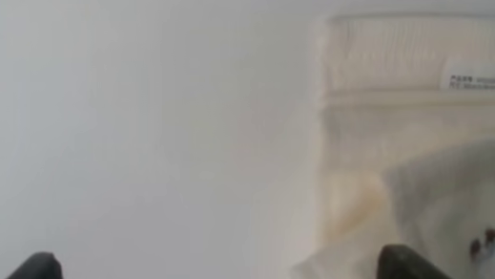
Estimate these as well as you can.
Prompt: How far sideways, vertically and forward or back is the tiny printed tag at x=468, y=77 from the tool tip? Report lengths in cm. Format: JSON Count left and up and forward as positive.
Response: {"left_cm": -8.5, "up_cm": 1.8, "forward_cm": 7.7}

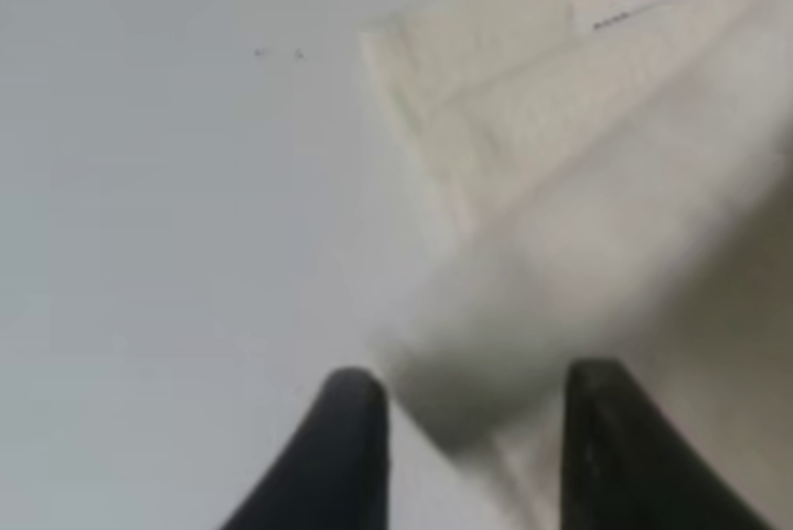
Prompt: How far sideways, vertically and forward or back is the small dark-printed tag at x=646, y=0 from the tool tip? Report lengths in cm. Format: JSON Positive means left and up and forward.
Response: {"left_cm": -3.9, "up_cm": 1.2, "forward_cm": 11.1}

